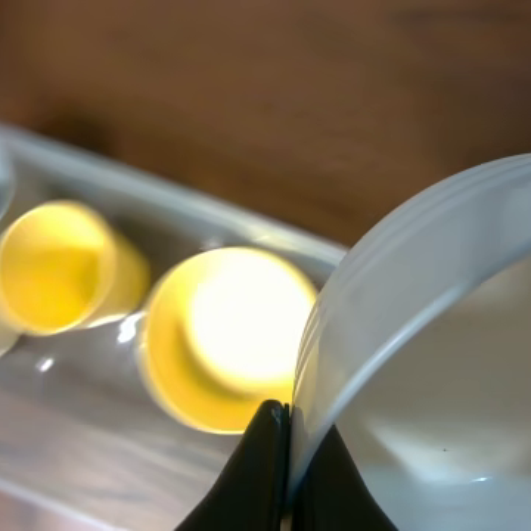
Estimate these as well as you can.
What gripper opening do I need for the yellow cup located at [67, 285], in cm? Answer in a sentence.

A gripper closing on the yellow cup located at [67, 285] needs an opening of about 7.9 centimeters.

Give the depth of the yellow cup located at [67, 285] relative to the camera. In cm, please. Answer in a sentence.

The yellow cup located at [67, 285] is at a depth of 31.5 centimeters.

